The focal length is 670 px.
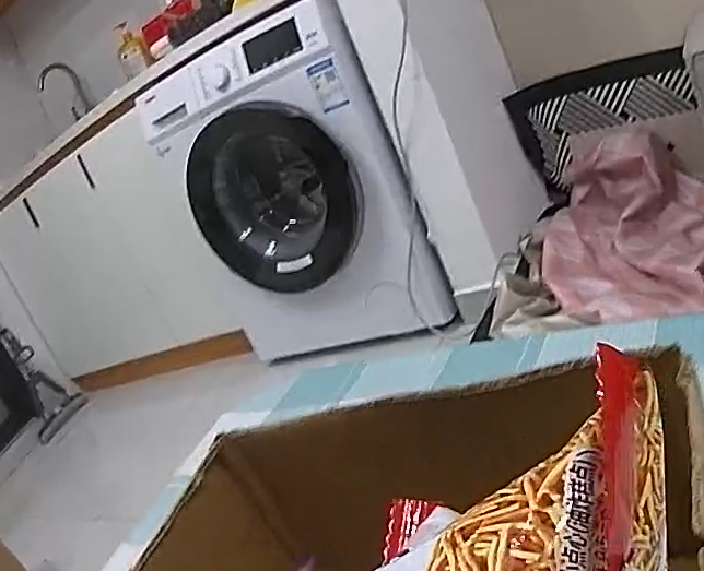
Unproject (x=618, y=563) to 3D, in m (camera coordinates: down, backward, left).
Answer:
(0.041, -0.086, -0.038)

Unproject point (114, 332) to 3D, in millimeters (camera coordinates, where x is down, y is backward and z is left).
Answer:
(139, -2500, 931)

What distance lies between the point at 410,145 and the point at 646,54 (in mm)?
745

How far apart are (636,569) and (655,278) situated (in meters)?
1.46

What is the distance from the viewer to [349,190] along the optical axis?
1617mm

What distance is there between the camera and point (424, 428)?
0.815ft

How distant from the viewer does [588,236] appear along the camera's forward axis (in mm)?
1623

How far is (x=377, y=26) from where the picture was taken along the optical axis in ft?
4.82

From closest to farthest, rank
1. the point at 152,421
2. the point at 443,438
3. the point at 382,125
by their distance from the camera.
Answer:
the point at 443,438, the point at 382,125, the point at 152,421

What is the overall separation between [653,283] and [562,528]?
1.45 metres

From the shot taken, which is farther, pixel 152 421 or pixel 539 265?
pixel 152 421

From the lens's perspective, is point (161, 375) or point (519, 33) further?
point (161, 375)

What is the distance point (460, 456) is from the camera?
0.25 meters

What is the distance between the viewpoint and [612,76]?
1.73 m

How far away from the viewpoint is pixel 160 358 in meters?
2.45

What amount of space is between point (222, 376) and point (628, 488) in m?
2.18

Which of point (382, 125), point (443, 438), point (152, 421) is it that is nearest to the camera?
point (443, 438)

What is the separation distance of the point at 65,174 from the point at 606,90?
175.1 cm

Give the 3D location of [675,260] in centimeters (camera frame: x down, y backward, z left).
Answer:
(-7.8, -139.0, -71.5)

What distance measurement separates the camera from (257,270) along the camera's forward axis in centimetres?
185.9

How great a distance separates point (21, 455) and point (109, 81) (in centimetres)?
156.5

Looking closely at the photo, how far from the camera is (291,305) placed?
194.5 centimetres

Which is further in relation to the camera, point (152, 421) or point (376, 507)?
point (152, 421)
